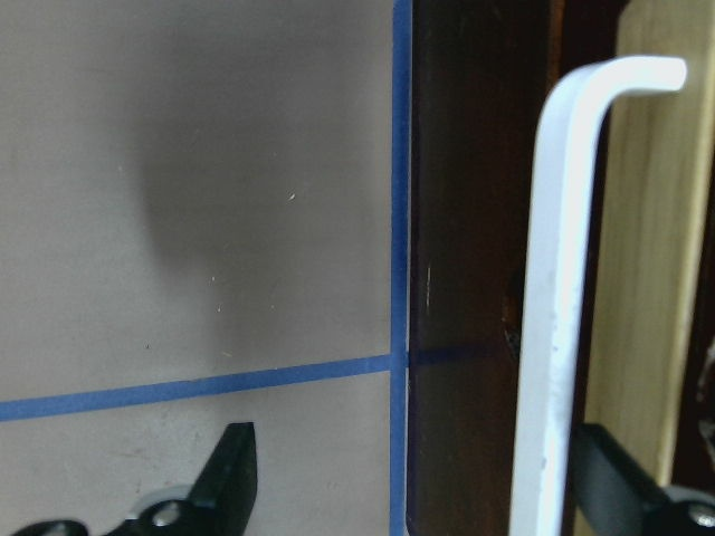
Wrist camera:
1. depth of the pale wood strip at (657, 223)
12.9 cm
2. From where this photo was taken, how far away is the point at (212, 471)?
12.0 cm
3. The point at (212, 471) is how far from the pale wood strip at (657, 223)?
12.4 cm
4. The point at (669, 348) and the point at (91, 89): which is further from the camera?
The point at (91, 89)
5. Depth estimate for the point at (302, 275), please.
27.2 cm
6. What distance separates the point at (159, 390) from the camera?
26.1 cm
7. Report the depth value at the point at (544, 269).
12.9 cm
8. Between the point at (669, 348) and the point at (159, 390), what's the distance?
22.6 cm
